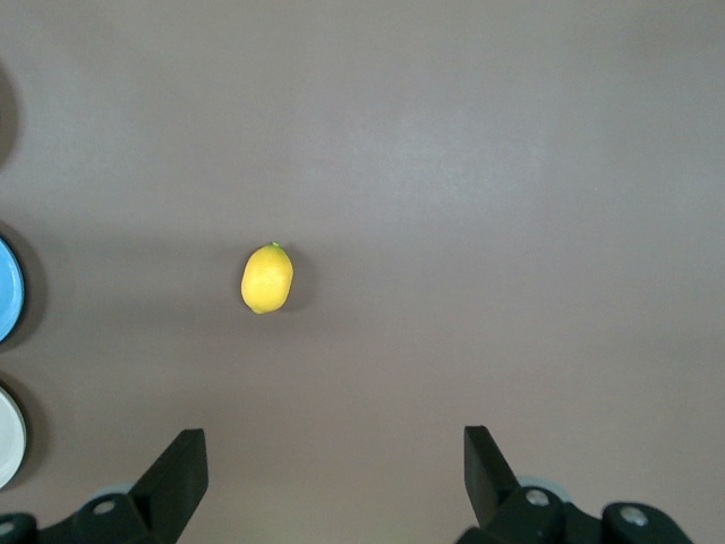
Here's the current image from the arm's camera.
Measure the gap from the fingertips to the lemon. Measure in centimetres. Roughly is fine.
around 39 cm

